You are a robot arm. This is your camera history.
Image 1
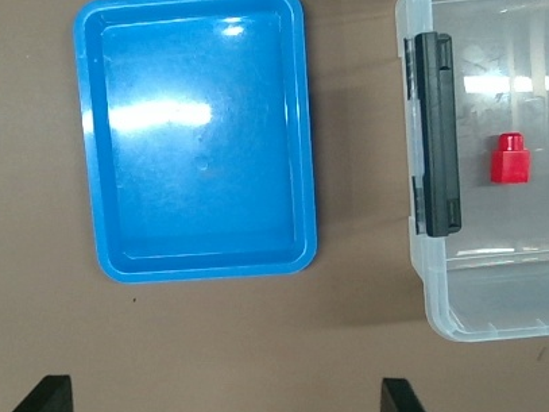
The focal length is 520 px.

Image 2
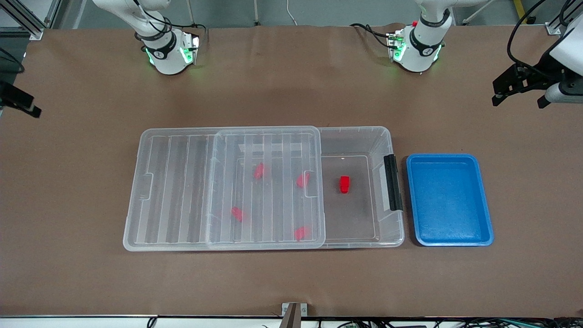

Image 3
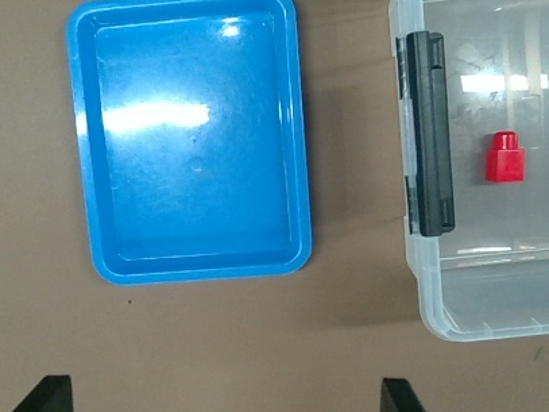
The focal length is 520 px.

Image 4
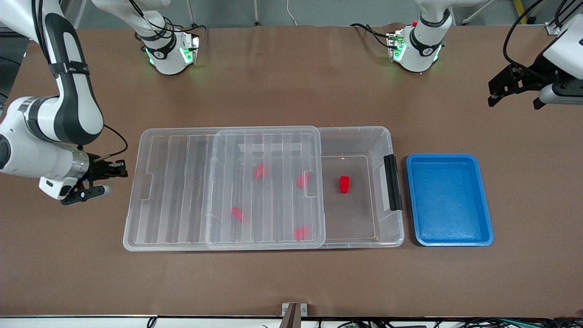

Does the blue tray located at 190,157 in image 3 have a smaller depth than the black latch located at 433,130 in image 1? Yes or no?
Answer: no
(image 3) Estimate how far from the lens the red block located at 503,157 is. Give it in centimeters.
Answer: about 59.1 centimeters
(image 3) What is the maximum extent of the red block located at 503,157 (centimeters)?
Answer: about 5.8 centimeters
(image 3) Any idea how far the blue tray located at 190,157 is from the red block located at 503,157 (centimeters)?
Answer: about 36.4 centimeters
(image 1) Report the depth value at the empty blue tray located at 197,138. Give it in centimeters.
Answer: about 63.6 centimeters
